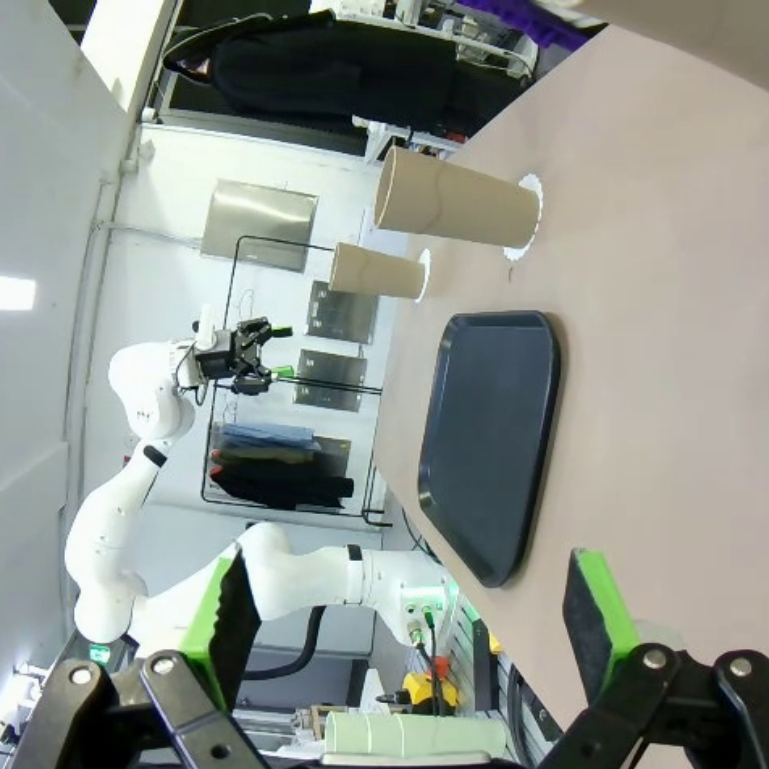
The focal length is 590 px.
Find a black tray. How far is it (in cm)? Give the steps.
Position in the image: (496, 378)
Edges: (465, 562), (508, 312)
Size in pixels = √((508 − 465)² + (562 − 312)²) = 254 px
True size ≈ 26.3 cm
Distance = focal length × true size ÷ size in pixels = 590 × 26.3 ÷ 254 = 61.1 cm
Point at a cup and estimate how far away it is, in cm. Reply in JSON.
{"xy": [435, 197], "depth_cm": 53.9}
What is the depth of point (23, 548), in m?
3.255
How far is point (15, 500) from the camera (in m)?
3.058
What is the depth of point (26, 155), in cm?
245.7
